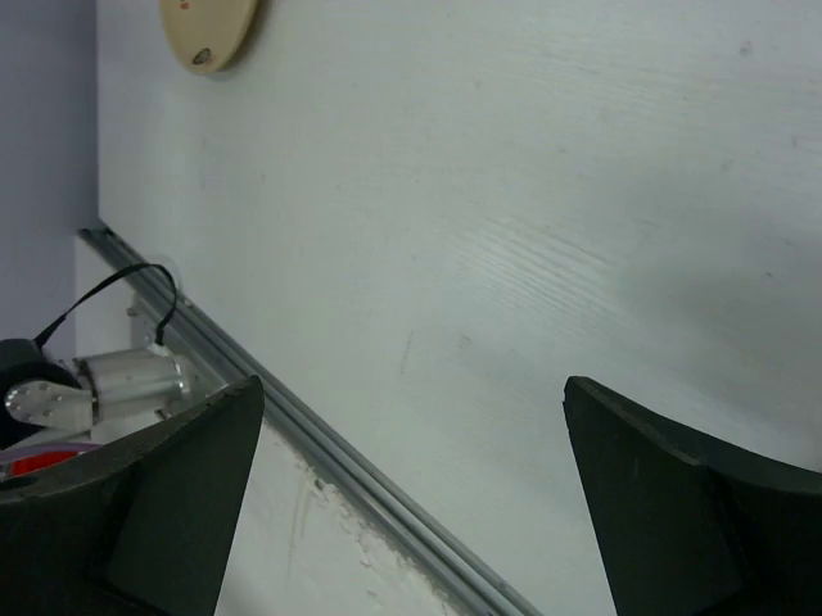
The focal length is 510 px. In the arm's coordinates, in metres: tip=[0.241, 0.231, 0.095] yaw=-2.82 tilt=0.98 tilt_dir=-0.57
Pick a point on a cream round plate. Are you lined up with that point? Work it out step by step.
Cream round plate: pixel (207, 31)
Going straight down, the gripper lands at: (574, 338)
Error right in the image ≈ -0.300 m
Error up in the image ≈ 0.207 m
Image right, in the arm's axes = (cos(yaw), sin(yaw)) = (cos(-2.82), sin(-2.82)) = (-0.949, -0.316)
Image up, in the arm's axes = (-sin(yaw), cos(yaw)) = (0.316, -0.949)
Move = error right × image right + error up × image up = -0.300 × (-0.949, -0.316) + 0.207 × (0.316, -0.949) = (0.350, -0.102) m
Goal = tip + move = (0.241, 0.231) + (0.350, -0.102) = (0.591, 0.129) m
Distance to move = √(0.350² + (-0.102)²) = 0.365 m
Lined up (within 0.02 m)? 0.365 ≥ 0.02, so no
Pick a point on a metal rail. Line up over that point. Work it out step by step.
Metal rail: pixel (452, 565)
Going straight down, the gripper lands at: (574, 338)
Error right in the image ≈ -0.072 m
Error up in the image ≈ -0.147 m
Image right, in the arm's axes = (cos(yaw), sin(yaw)) = (cos(-2.82), sin(-2.82)) = (-0.949, -0.316)
Image up, in the arm's axes = (-sin(yaw), cos(yaw)) = (0.316, -0.949)
Move = error right × image right + error up × image up = -0.072 × (-0.949, -0.316) + (-0.147) × (0.316, -0.949) = (0.022, 0.162) m
Goal = tip + move = (0.241, 0.231) + (0.022, 0.162) = (0.263, 0.393) m
Distance to move = √(0.022² + 0.162²) = 0.163 m
Lined up before the move (within 0.02 m)? 0.163 ≥ 0.02, so no
